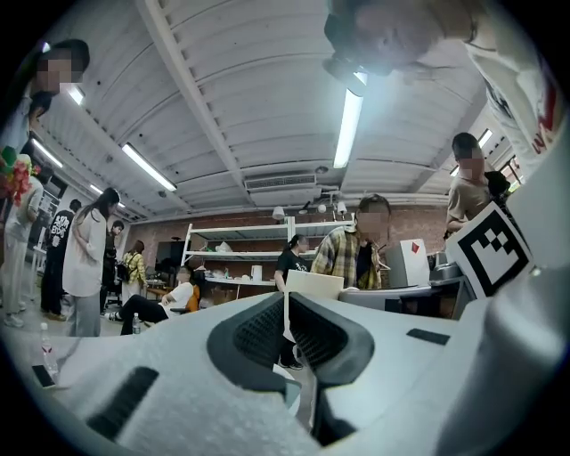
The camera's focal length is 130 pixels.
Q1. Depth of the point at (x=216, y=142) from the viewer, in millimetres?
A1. 1606 millimetres.

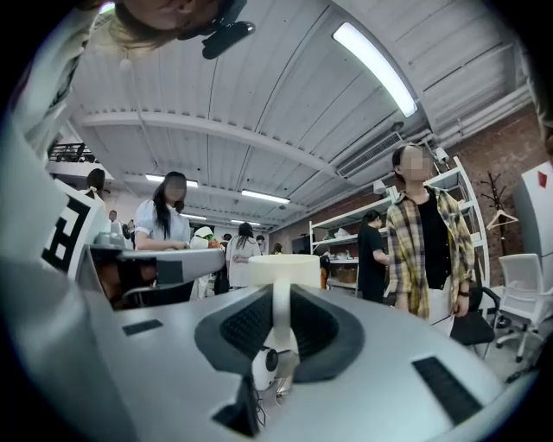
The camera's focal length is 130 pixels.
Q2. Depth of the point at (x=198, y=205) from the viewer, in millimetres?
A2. 4835 millimetres.

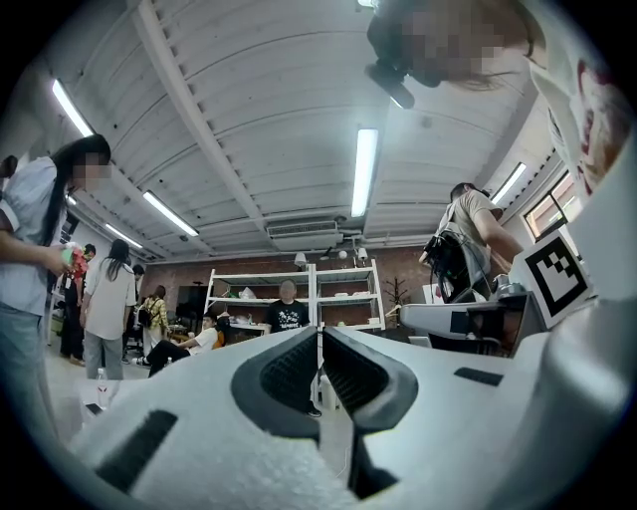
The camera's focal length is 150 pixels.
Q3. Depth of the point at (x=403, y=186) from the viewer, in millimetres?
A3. 2147 millimetres.

